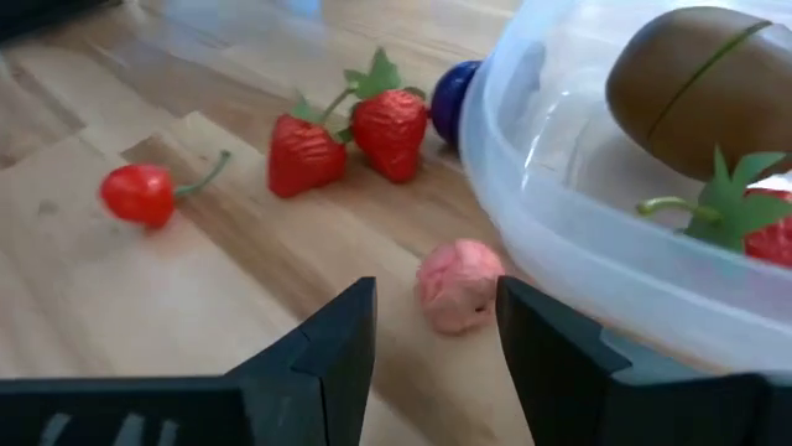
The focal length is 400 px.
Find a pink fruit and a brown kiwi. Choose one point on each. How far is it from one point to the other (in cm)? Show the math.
Pink fruit: pixel (458, 285), depth: about 11.4 cm
Brown kiwi: pixel (693, 87), depth: about 12.0 cm
Offset in the image plane: about 9.3 cm
Depth offset = 12.0 - 11.4 = 0.6 cm
Straight-line distance = sqrt(offset in the image plane^2 + depth offset^2) = sqrt(9.3^2 + 0.6^2) = 9.3 cm
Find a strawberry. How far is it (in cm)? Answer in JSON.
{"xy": [757, 223], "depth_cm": 10.0}
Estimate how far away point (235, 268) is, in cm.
14.8
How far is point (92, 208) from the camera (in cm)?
17.7
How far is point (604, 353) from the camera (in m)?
0.06
